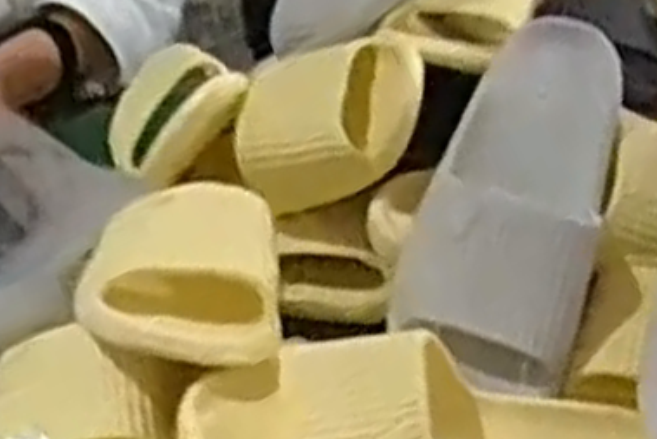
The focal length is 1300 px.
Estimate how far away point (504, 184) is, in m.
0.731
